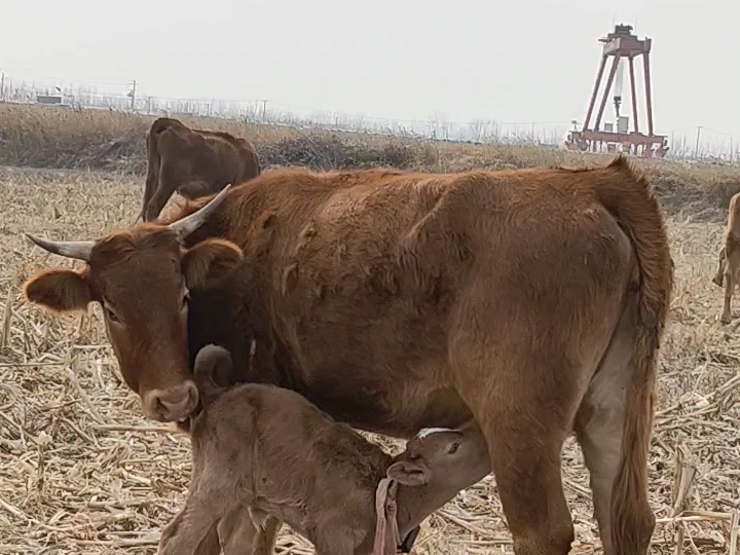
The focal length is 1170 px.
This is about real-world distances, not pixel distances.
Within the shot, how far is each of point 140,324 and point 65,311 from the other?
529 millimetres

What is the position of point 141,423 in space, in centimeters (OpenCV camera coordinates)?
(-149, 96, 756)

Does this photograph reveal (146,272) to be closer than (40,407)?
Yes

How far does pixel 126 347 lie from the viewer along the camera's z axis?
17.2ft

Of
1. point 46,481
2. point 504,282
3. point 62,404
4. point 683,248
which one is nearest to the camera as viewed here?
point 504,282

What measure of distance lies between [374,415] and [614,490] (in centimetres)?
108

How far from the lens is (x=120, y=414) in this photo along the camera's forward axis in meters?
7.80

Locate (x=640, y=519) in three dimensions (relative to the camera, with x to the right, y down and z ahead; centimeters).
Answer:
(107, 96, 468)

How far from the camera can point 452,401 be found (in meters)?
4.87

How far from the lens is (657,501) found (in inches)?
280

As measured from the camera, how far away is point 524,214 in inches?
181

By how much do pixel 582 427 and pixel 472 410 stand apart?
51cm

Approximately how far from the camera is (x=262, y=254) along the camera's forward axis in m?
5.38

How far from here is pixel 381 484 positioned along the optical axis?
4.67 metres

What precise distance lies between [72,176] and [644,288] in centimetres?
2836

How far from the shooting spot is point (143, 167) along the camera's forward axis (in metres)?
37.7

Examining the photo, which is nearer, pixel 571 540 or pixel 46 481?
pixel 571 540

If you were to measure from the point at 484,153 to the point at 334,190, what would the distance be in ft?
110

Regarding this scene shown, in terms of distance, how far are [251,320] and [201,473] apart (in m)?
0.79

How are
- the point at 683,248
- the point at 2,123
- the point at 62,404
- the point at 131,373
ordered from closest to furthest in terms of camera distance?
the point at 131,373 → the point at 62,404 → the point at 683,248 → the point at 2,123

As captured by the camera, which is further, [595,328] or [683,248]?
[683,248]

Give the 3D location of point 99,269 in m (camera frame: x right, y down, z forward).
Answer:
(-1.23, -0.04, 5.27)

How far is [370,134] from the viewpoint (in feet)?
170
